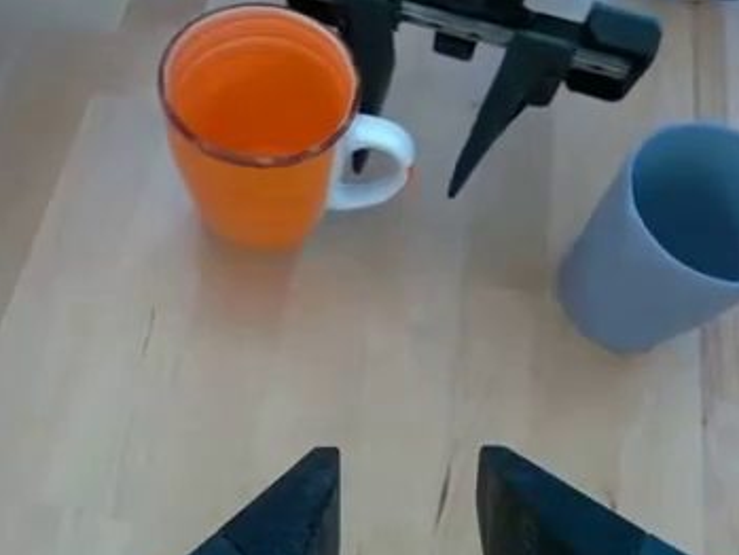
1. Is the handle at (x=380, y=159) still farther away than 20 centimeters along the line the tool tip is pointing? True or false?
True
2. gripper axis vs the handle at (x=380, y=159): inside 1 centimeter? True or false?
False
